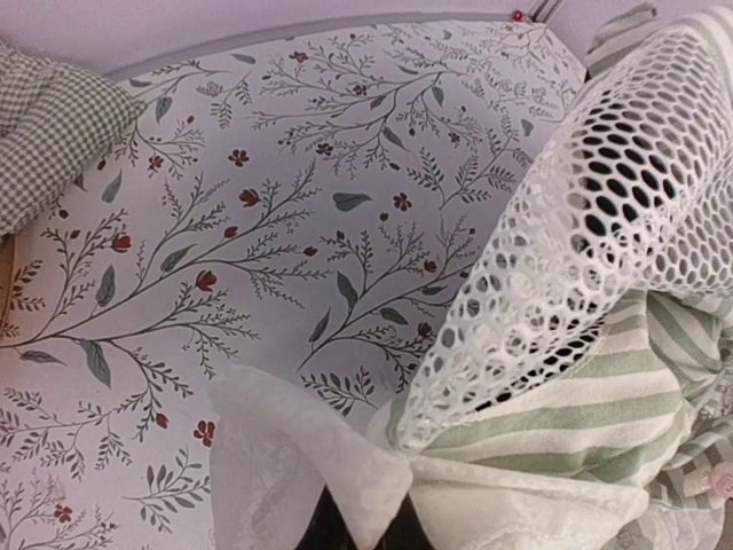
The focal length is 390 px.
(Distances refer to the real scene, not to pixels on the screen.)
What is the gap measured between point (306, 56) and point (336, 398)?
331mm

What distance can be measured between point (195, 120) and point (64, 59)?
0.524 ft

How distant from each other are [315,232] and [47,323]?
0.218m

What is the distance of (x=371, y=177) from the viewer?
329mm

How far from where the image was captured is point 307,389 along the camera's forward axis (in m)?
0.255

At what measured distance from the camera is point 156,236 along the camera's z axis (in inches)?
10.31

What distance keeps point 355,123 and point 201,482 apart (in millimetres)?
321

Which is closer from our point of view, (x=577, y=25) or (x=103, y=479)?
(x=103, y=479)

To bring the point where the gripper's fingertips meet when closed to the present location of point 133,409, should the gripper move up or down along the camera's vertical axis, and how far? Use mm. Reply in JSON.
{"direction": "down", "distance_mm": 41}

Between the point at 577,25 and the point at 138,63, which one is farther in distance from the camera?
the point at 577,25

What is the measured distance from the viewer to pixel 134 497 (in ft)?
0.643

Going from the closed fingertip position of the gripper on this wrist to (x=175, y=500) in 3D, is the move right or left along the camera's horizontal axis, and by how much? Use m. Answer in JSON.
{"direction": "left", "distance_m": 0.122}

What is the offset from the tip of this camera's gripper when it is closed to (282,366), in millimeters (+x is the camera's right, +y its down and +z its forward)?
(-55, 13, 162)

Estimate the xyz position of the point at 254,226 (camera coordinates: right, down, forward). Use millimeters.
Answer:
(-81, -33, 286)

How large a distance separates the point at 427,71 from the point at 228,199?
0.275 meters

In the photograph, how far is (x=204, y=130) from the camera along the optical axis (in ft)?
0.995

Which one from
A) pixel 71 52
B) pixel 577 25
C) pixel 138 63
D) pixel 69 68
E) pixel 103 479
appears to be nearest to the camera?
pixel 103 479

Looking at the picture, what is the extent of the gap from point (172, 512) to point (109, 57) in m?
0.402

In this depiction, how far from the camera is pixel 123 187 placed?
266 millimetres

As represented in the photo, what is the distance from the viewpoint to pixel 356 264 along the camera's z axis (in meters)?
0.297

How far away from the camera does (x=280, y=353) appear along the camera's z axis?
0.259m

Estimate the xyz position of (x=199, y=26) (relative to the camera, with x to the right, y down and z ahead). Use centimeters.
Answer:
(-17.0, -25.3, 33.0)

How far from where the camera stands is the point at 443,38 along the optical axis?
44.3cm

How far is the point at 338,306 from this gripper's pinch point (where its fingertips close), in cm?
19.0

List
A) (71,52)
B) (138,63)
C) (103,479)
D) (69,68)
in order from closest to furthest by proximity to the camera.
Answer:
(103,479) → (69,68) → (71,52) → (138,63)

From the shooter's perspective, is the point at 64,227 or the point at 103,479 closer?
the point at 103,479

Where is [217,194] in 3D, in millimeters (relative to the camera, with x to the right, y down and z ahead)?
(-114, -59, 286)
